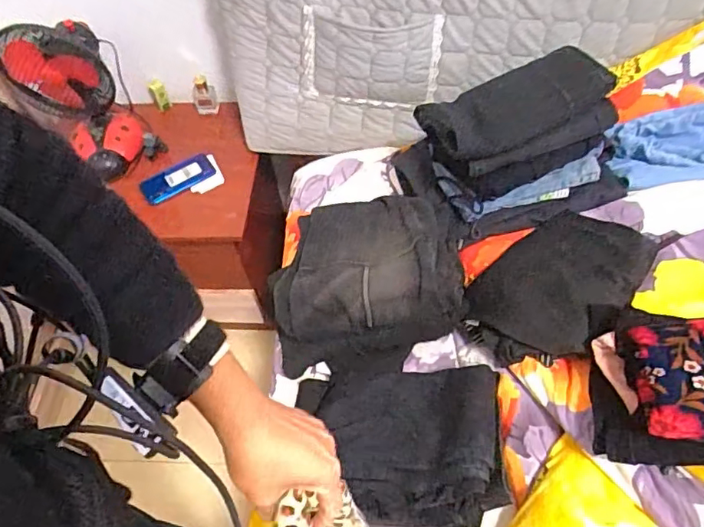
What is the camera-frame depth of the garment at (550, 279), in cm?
84.1
